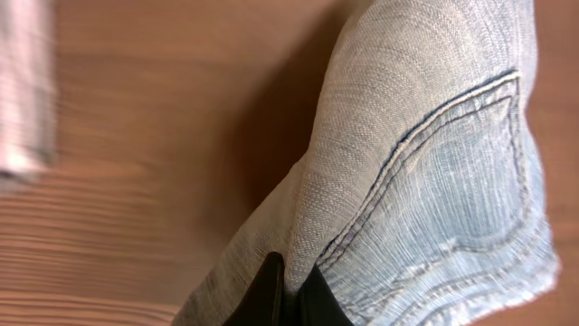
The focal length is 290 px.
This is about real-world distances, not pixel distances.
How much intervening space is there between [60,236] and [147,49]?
0.579ft

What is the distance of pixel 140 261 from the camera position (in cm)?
25.5

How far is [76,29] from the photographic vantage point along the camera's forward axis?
23.0cm

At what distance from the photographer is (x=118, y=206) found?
0.25m

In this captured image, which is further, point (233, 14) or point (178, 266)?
point (178, 266)

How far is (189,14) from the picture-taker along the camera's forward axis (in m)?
0.23

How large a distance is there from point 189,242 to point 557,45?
1.160ft

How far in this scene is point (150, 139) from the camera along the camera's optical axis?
243 mm

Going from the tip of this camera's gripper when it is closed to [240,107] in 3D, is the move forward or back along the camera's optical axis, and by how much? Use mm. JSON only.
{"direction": "forward", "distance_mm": 147}

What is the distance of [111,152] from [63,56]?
84 mm

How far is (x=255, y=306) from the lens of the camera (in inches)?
2.40

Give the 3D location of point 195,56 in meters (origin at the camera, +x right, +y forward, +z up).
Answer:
(-0.076, 0.235, 0.086)

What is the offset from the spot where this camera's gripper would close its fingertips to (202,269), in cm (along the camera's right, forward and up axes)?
(-7.7, 16.2, -5.9)

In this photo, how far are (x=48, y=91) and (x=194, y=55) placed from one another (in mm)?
120

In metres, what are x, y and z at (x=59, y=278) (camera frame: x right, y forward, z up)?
(-0.203, 0.255, -0.100)

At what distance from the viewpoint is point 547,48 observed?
0.801 ft

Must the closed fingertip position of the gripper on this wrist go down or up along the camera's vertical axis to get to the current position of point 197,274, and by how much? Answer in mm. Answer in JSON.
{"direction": "down", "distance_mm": 64}

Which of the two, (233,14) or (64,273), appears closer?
(233,14)

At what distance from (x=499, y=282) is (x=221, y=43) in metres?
0.30

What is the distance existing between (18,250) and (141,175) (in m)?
0.13

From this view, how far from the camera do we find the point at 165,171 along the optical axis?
24.6 cm

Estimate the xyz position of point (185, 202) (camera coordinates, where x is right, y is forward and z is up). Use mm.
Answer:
(-90, 250, -33)

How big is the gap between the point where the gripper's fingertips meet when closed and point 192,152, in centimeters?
17.6

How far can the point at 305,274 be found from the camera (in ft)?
0.25

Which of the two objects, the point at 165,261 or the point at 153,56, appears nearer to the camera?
the point at 153,56
